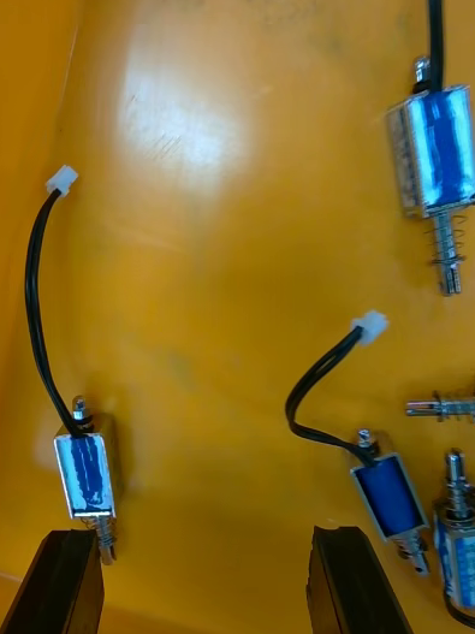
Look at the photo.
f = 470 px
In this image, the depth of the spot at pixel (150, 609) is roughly 6.8 inches.
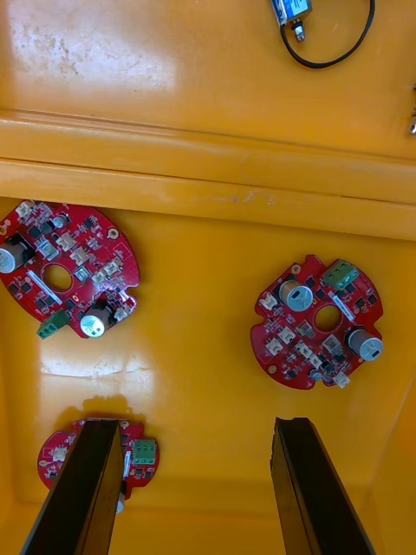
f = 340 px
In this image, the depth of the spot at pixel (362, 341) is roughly 8.5 inches.
